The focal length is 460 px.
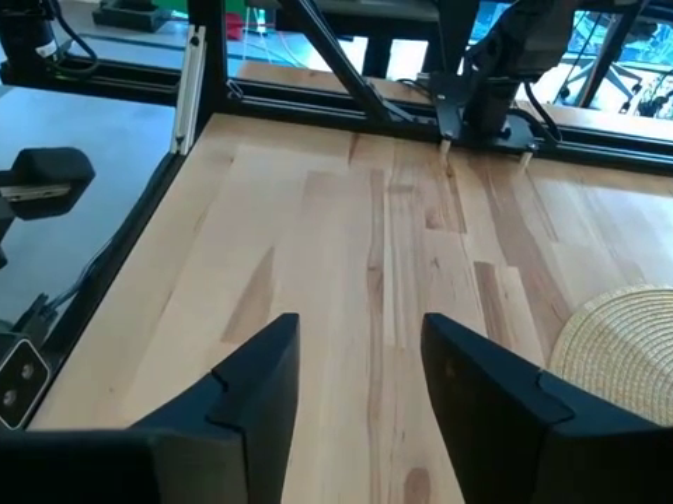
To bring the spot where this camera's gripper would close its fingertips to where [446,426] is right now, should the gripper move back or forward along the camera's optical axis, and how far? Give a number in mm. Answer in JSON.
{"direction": "back", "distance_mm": 18}

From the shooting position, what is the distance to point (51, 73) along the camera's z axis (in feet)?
1.912

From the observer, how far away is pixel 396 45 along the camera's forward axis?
0.895 m

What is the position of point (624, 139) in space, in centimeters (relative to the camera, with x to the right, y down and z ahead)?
(39.7, -15.6, 63.7)

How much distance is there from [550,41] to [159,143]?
0.459 m

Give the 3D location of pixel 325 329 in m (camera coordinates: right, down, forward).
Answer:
(-0.009, 0.062, 0.362)

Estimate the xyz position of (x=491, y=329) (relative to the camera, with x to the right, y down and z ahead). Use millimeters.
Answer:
(129, 65, 383)

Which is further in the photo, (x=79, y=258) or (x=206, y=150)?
(x=206, y=150)

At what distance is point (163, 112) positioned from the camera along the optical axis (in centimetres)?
60.5

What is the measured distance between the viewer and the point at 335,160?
546 mm

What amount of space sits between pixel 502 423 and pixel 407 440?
257 mm

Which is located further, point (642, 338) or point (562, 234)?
point (562, 234)

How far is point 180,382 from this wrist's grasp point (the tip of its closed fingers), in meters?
0.245

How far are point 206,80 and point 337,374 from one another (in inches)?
16.19

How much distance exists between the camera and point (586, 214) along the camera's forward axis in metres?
0.523

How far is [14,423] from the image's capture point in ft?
0.854

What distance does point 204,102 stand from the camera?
57.4 cm

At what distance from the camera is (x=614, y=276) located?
0.451 metres

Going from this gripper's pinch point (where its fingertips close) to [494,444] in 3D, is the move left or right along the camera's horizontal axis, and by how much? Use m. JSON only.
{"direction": "right", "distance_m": 0.017}

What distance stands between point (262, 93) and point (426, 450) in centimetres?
50.3

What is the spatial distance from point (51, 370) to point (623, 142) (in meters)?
0.716

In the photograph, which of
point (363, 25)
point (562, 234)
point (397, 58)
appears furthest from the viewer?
point (397, 58)

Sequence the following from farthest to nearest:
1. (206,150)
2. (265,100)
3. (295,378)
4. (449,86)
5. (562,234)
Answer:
(449,86) → (265,100) → (206,150) → (562,234) → (295,378)

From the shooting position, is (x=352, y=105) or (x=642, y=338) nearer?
(x=642, y=338)

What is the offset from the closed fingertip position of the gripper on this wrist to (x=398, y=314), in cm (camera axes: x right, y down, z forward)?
(4.5, 3.3, 27.4)

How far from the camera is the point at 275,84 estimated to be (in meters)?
0.641

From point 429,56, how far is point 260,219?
2.092ft
